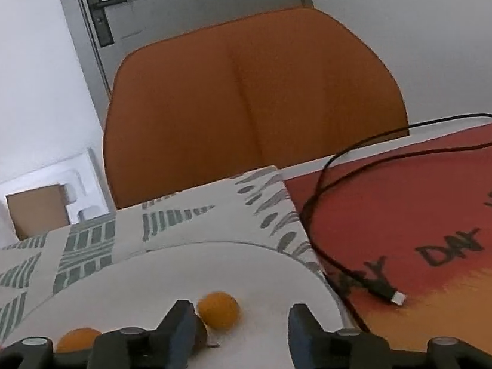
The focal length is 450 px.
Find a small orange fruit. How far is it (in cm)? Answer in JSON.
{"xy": [218, 310], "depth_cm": 25.2}
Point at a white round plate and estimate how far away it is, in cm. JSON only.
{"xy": [135, 291], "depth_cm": 28.8}
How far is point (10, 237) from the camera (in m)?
1.573
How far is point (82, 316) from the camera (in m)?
0.275
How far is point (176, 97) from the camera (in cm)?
68.7
